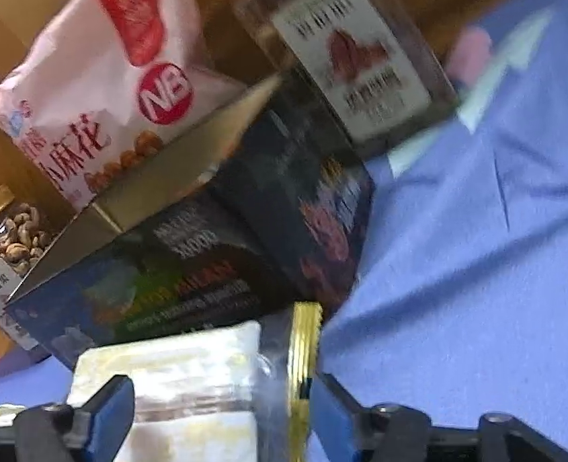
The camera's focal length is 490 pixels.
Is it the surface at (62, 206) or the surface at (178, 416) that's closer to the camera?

The surface at (178, 416)

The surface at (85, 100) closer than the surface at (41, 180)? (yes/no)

Yes

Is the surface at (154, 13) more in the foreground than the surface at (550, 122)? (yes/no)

No

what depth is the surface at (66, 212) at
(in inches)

Approximately 18.3 in

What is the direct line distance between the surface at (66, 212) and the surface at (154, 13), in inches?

Approximately 9.1 in

